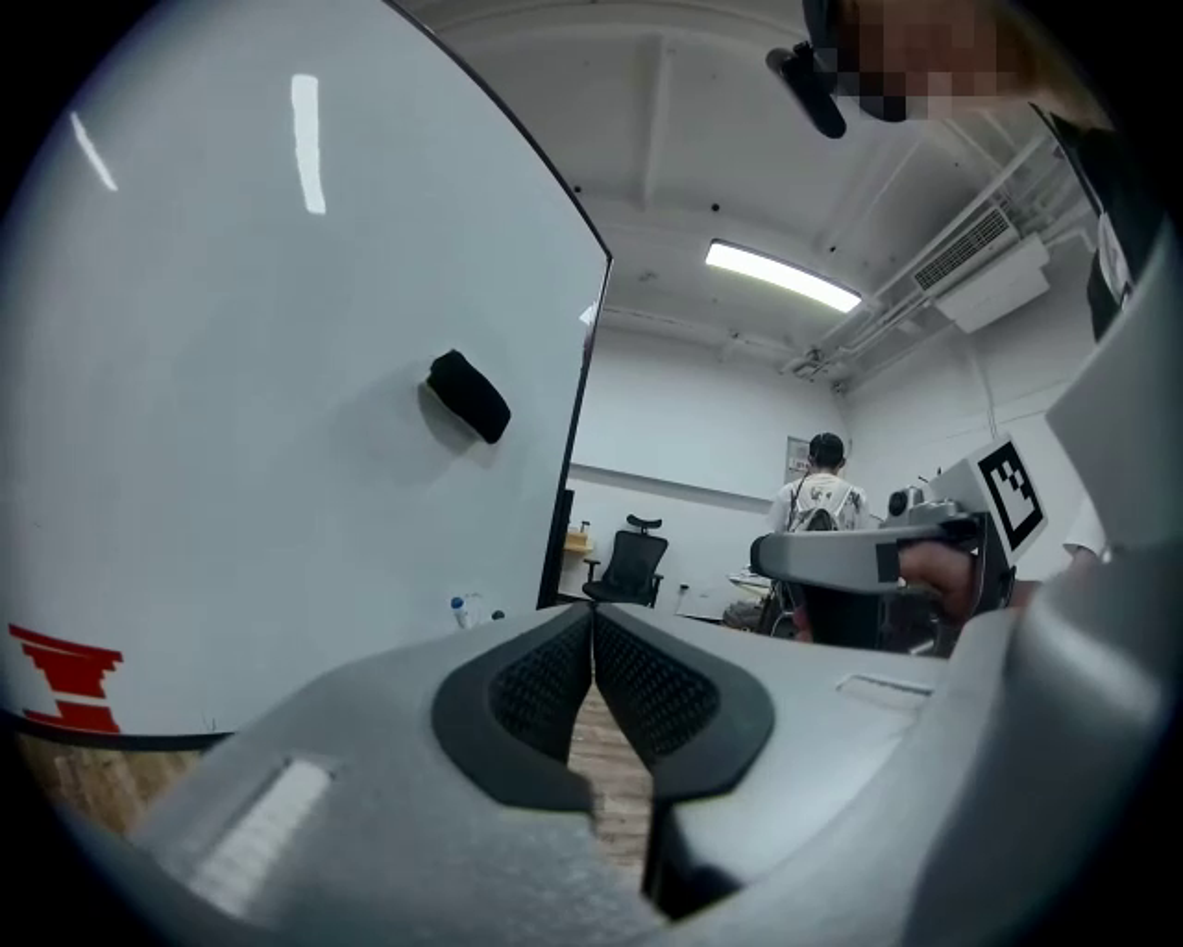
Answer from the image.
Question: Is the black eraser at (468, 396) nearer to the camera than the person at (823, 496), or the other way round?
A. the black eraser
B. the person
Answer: A

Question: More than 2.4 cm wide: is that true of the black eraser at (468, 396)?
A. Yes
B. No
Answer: A

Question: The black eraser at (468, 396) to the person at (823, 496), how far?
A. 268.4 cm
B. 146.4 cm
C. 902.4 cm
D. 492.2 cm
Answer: B

